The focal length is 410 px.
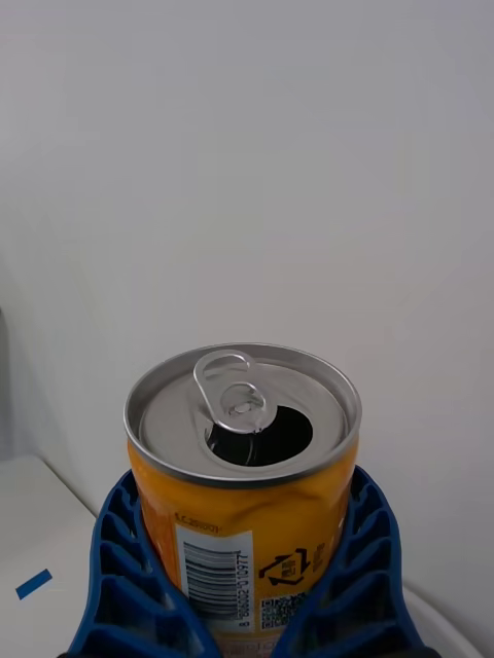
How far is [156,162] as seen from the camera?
0.270m

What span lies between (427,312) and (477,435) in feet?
0.201

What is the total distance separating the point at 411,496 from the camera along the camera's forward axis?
21.4 centimetres

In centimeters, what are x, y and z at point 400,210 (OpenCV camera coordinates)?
(7.0, -5.4, 17.8)

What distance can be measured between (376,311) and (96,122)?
0.818ft

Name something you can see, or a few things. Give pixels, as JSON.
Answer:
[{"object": "can", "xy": [242, 473]}]

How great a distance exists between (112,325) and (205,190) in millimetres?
179

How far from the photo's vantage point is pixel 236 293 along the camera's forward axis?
0.259 metres

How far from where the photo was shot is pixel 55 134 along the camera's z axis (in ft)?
1.115

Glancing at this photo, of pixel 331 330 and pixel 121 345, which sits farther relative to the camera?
pixel 121 345

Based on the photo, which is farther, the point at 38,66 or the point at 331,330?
the point at 38,66

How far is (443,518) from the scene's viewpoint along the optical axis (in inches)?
8.07

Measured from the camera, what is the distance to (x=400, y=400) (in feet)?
0.669

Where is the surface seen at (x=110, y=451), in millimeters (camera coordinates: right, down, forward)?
(-154, 140, 469)

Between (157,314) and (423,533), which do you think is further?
(157,314)

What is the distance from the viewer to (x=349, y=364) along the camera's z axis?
218 mm

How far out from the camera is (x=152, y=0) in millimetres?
231

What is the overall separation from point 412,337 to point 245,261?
4.17 inches
